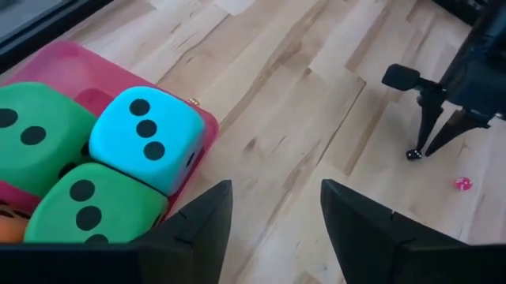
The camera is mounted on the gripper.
> Current distance from fingertips to the dice at pixel 146,140, in m? Tell me briefly.
The separation between the fingertips and the dice at pixel 146,140 measures 0.149 m.
